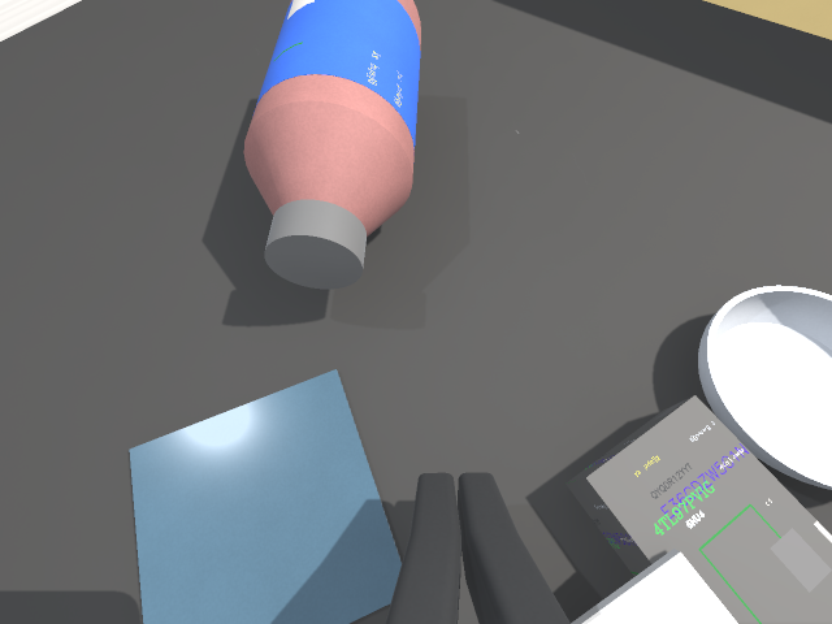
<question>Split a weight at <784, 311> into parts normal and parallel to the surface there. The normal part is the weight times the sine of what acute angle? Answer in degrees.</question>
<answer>29°</answer>
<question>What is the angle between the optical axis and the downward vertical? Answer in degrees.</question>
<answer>27°</answer>
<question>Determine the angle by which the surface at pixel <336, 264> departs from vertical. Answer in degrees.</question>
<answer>0°</answer>
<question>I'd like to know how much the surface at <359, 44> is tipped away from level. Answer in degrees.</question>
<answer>23°</answer>
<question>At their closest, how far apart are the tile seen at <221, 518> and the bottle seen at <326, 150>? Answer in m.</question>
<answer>0.027 m</answer>
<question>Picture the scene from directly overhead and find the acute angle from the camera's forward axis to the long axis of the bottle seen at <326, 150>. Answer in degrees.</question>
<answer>6°</answer>
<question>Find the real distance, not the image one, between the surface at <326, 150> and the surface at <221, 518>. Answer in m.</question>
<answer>0.113 m</answer>
